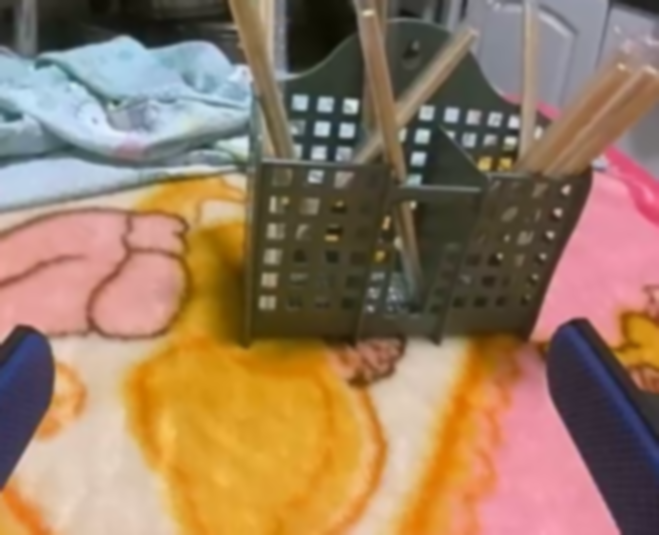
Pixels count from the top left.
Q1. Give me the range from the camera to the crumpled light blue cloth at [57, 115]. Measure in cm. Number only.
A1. 44.3

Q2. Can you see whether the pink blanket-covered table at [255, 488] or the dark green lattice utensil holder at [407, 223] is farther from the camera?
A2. dark green lattice utensil holder

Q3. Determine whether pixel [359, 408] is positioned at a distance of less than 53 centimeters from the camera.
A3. Yes.

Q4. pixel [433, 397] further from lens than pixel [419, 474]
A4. Yes.

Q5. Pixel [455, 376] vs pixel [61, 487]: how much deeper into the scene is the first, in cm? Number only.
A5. 9.7

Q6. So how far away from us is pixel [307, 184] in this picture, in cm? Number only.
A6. 27.5

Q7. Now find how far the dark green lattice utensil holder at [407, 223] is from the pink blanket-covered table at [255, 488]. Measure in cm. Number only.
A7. 14.8

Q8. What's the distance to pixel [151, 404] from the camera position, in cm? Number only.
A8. 27.1

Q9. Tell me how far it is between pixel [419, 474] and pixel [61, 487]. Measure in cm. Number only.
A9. 15.3

